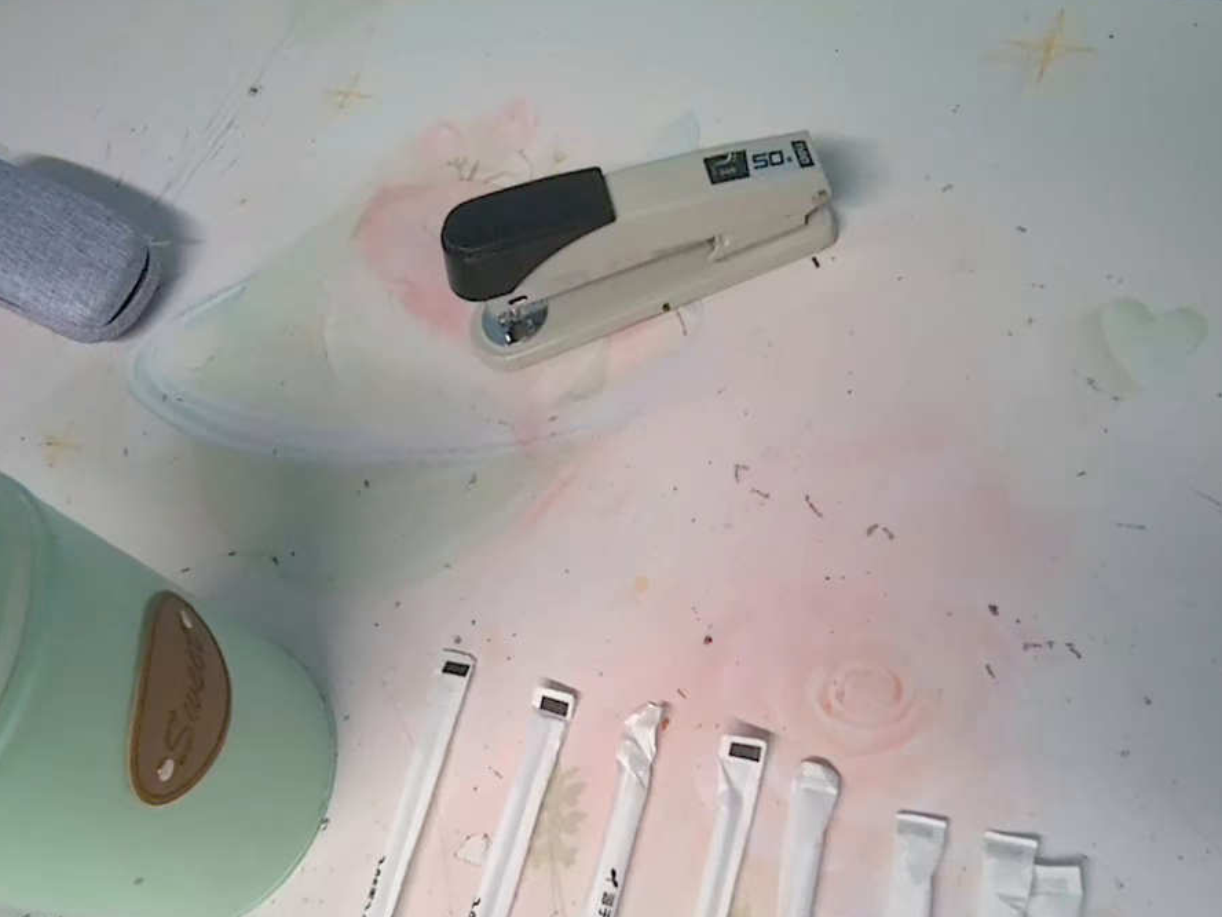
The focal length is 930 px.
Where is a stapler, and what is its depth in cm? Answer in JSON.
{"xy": [575, 254], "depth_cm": 35.2}
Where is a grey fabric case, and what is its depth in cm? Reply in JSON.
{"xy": [44, 248], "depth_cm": 44.7}
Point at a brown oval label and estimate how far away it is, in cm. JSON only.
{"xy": [182, 701], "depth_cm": 27.0}
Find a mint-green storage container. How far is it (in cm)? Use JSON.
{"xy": [108, 777], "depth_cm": 24.9}
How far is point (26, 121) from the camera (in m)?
0.548
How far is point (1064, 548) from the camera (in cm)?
31.3
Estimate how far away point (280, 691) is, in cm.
32.1
